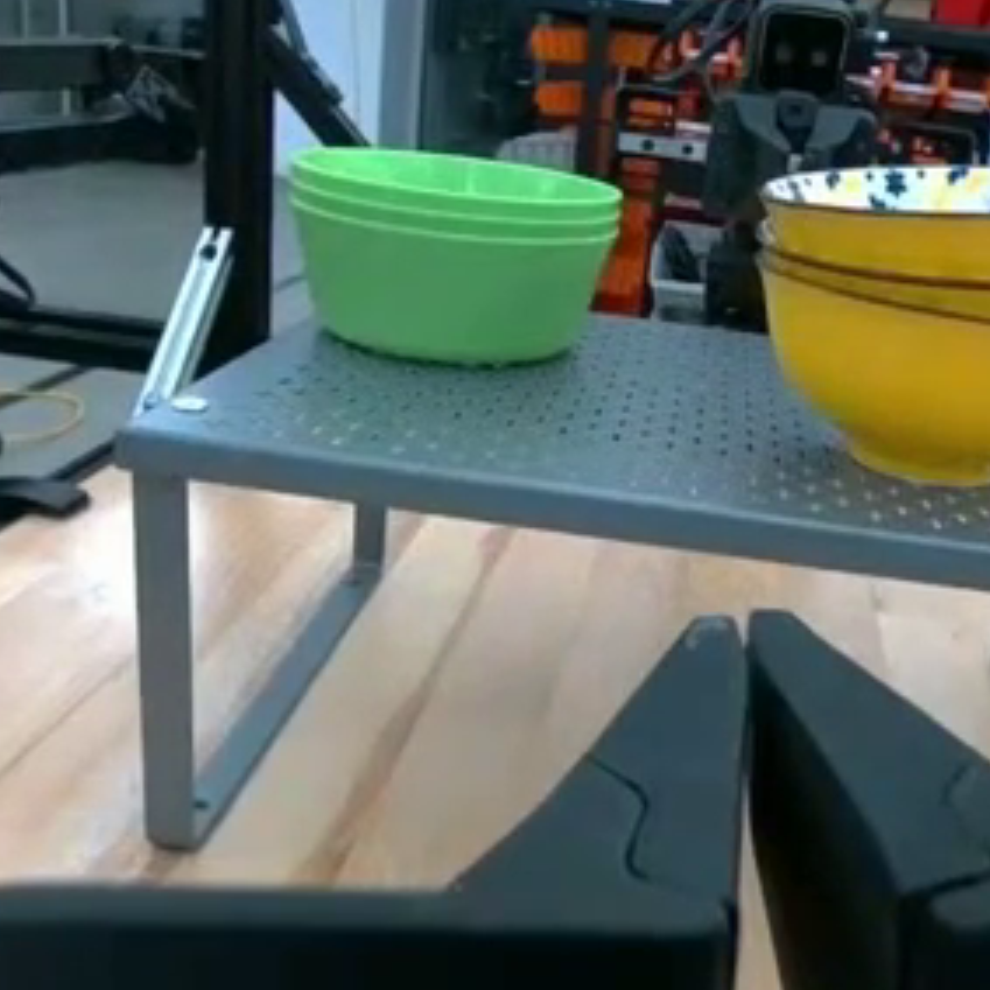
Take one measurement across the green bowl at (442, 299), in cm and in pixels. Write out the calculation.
Real size ≈ 10.0 cm
Opposite edges: (305, 273), (587, 301)
Apparent size = √((587 - 305)² + (301 - 273)²) = 283 px
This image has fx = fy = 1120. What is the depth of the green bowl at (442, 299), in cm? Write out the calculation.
Distance = focal length × real size / apparent size = 1120 × 10.0 / 283 = 39.6 cm
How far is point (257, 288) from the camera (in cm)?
76.2
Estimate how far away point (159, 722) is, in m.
0.335
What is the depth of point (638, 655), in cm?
50.4
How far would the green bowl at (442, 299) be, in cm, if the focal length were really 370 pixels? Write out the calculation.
Distance = focal length × real size / apparent size = 370 × 10.0 / 283 = 13.1 cm
